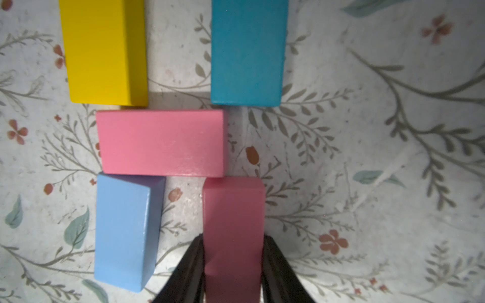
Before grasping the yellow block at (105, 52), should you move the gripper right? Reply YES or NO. NO.
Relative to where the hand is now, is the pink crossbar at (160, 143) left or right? Left.
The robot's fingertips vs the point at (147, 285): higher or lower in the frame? Higher.
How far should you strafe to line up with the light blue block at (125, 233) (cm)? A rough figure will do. 6 cm left.
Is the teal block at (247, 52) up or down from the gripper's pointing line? Up.
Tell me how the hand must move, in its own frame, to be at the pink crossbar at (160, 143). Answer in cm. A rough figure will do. 4 cm left, 5 cm up, 1 cm forward.
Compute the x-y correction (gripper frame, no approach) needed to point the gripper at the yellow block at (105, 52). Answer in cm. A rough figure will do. 6 cm left, 9 cm up.
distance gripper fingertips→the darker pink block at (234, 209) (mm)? About 28 mm.
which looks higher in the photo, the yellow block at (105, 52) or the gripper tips The yellow block at (105, 52).
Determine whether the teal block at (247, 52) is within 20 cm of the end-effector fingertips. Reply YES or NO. YES.
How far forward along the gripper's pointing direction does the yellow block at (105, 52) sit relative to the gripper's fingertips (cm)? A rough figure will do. About 2 cm.
